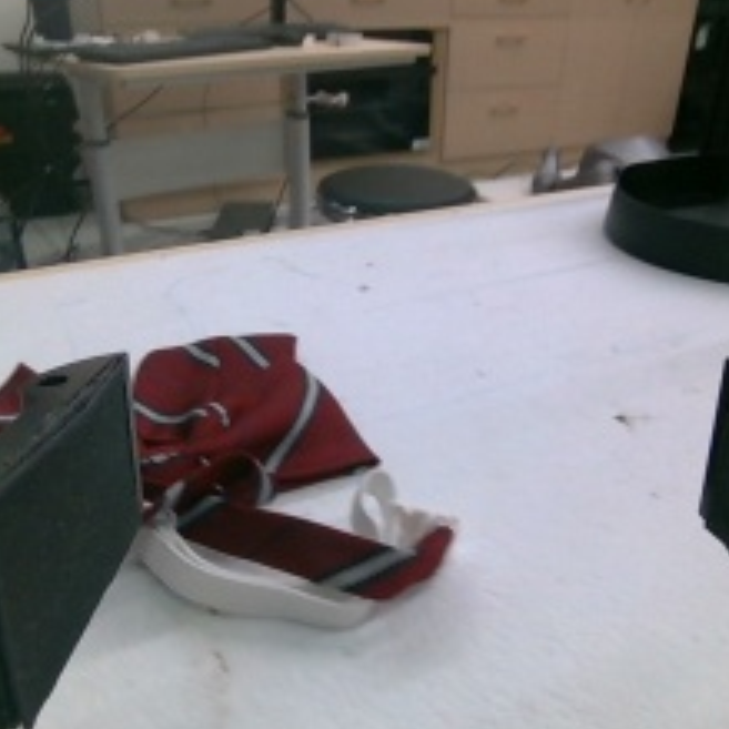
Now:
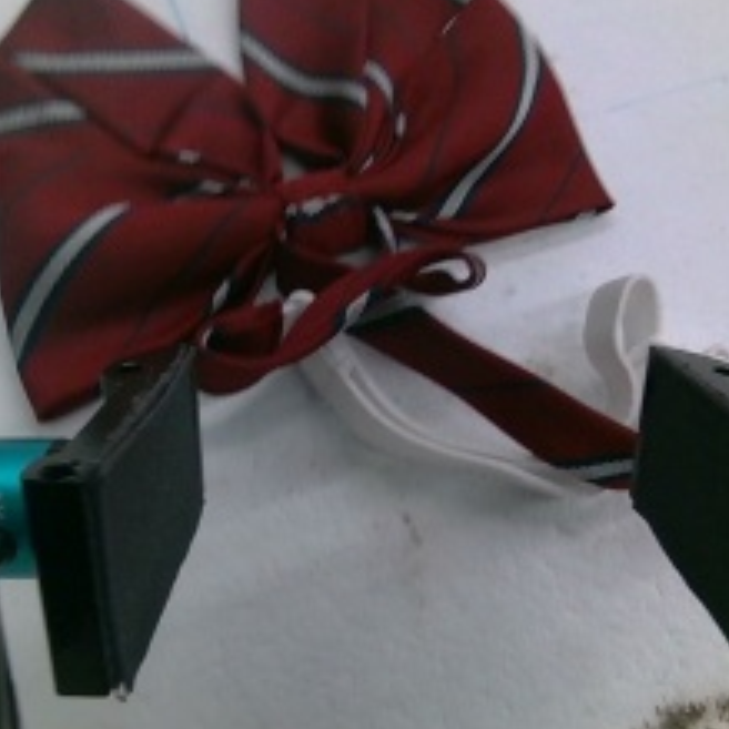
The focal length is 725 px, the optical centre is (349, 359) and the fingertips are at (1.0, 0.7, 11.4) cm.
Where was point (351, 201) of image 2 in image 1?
[186, 455]
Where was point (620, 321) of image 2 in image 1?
[367, 494]
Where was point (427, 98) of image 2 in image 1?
[244, 408]
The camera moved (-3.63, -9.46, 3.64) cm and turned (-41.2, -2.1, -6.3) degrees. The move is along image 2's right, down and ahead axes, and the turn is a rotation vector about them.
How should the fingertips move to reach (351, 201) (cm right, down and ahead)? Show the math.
In image 1: (186, 455)
Lens distortion: small
Corrected for the turn = (186, 455) rotated by (41.2, 2.1, 6.3) degrees = (207, -144)
Disparity in y = -144 - 201 = -345 px
Pixels from centre = -144 - 359 = -503 px
Depth = (focal length * move down - pixels from centre * move ahead) / disparity = (725 * (-9.46) - (-503) * 3.64) / (-345) = (-6858.5 - (-1830.92)) / (-345) = -5027.58 / (-345) = 14.6 cm
Right of the camera = (x - centre x) * depth / focal length = (351 - 349) * 14.6 / 725 = 0.0 cm
Down from the camera = (y - centre y) * depth / focal length = (201 - 359) * 14.6 / 725 = -3.2 cm
From the fingertips = (right, down, depth) - fingertips = (0.0, -3.2, 14.6) - (1.0, 0.7, 11.4) = (-1.0, -3.9, 3.2) cm
Is that point where the fingertips would close? no
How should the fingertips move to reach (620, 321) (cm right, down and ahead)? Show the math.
In image 1: (367, 494)
Lens distortion: small
Corrected for the turn = (367, 494) rotated by (41.2, 2.1, 6.3) degrees = (415, -66)
Disparity in y = -66 - 321 = -387 px
Pixels from centre = -66 - 359 = -425 px
Depth = (focal length * move down - pixels from centre * move ahead) / disparity = (725 * (-9.46) - (-425) * 3.64) / (-387) = (-6858.5 - (-1547)) / (-387) = -5311.5 / (-387) = 13.7 cm
Right of the camera = (x - centre x) * depth / focal length = (620 - 349) * 13.7 / 725 = 5.1 cm
Down from the camera = (y - centre y) * depth / focal length = (321 - 359) * 13.7 / 725 = -0.7 cm
From the fingertips = (right, down, depth) - fingertips = (5.1, -0.7, 13.7) - (1.0, 0.7, 11.4) = (4.1, -1.4, 2.3) cm
Is that point where the fingertips would close? no
